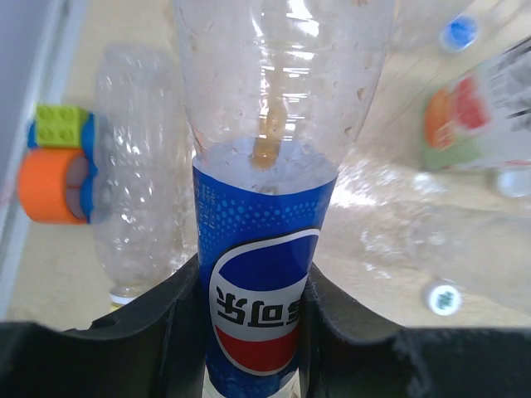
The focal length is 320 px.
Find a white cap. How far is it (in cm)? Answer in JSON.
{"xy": [443, 298], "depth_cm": 29.4}
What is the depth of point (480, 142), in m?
0.213
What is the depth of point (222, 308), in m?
0.098
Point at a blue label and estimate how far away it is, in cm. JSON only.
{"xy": [257, 236], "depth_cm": 8.3}
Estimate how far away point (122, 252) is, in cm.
27.3
